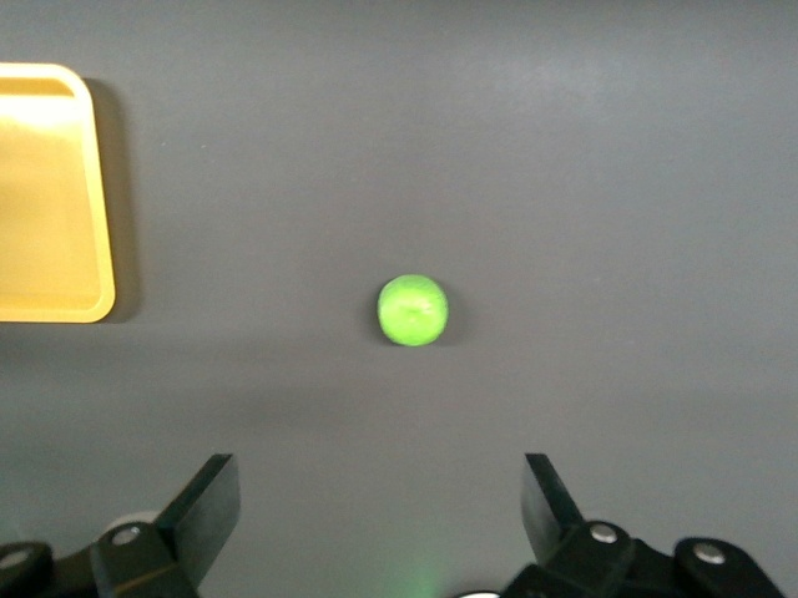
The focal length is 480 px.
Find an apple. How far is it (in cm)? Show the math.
Pixel: (414, 312)
Endpoints: (412, 274), (412, 346)
Size in the image = 346 − 274 = 72 px
True size ≈ 7.6 cm
Depth = focal length × true size / size in the image = 480 × 7.6 / 72 = 50.7 cm
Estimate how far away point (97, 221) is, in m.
0.511
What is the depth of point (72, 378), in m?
0.575
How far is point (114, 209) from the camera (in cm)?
53.2
